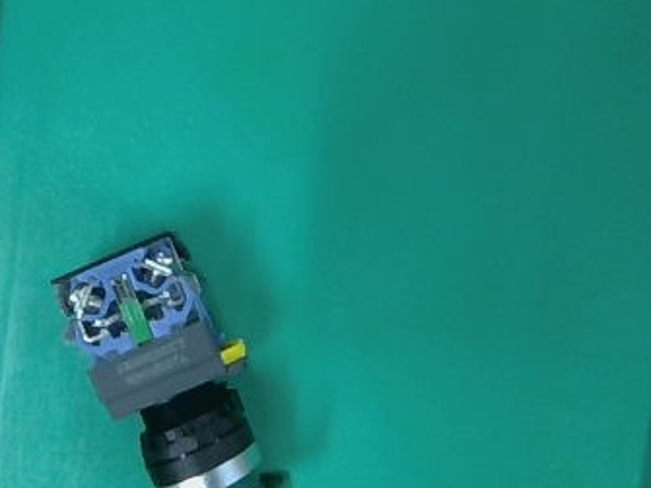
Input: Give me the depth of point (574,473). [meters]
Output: approx. 0.267 m
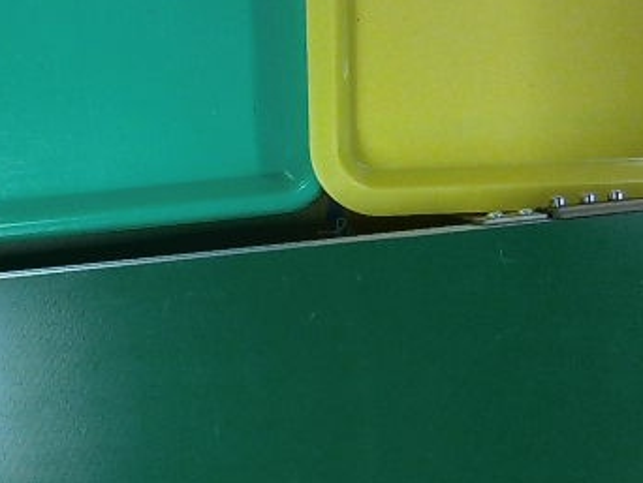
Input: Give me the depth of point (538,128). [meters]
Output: approx. 0.495 m
